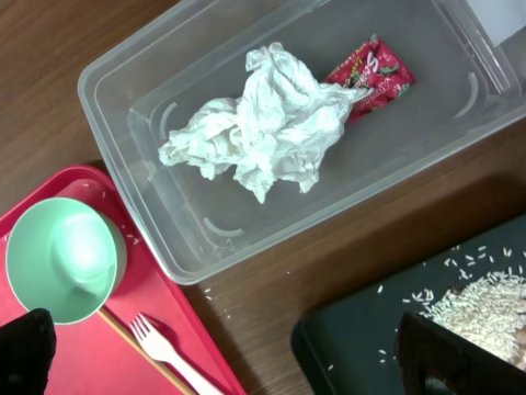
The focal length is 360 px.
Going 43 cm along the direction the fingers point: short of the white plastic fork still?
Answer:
no
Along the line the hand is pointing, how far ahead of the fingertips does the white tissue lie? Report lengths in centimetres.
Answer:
22.9 cm
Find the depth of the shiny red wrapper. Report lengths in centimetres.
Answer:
30.7 cm
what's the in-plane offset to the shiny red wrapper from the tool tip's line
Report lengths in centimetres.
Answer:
12.7 cm right; 4.4 cm up
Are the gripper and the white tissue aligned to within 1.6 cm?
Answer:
no
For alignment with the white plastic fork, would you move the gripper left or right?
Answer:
left
